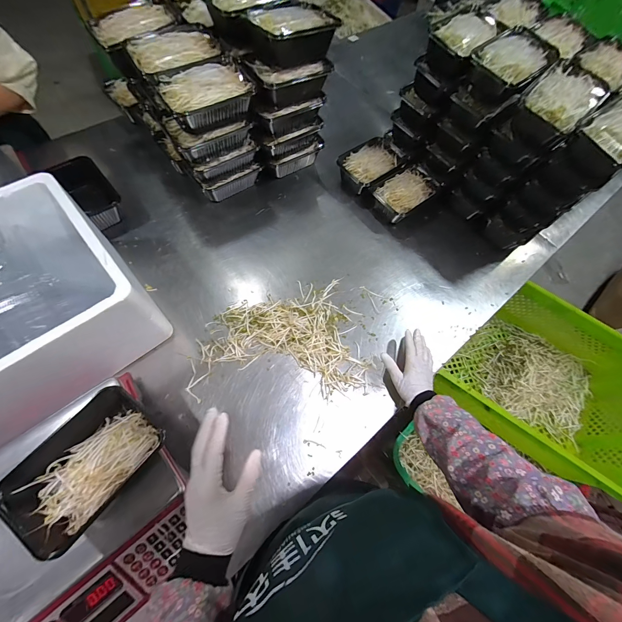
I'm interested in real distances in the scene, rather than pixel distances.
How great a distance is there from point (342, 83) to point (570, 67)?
741 mm

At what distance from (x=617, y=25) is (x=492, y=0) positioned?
1.661 feet

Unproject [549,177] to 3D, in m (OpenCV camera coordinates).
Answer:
(0.509, -0.284, 0.625)

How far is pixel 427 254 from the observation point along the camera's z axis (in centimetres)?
79.1

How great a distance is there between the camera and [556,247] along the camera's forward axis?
843mm

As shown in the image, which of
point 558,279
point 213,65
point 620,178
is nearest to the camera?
point 213,65

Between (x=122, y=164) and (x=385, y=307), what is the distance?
82.0 cm

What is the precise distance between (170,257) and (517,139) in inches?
31.77

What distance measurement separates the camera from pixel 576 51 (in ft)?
2.13

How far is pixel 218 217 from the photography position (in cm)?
76.4

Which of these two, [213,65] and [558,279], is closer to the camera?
[213,65]

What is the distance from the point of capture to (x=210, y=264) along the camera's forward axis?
0.70 m

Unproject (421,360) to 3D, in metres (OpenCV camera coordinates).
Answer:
(0.230, 0.103, 0.611)

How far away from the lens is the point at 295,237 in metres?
0.77

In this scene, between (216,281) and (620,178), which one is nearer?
(216,281)

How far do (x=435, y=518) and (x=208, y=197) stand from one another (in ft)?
2.64

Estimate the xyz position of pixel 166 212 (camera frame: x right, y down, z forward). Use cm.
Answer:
(-37.2, -25.4, 75.2)

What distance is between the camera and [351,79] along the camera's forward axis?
1105 millimetres

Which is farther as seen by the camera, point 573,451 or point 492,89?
point 573,451

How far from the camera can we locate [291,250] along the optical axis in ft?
2.46

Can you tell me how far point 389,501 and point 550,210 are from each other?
71.6 centimetres

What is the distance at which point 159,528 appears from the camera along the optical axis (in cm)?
43.2

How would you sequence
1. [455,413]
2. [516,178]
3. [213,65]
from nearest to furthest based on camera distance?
[455,413], [213,65], [516,178]
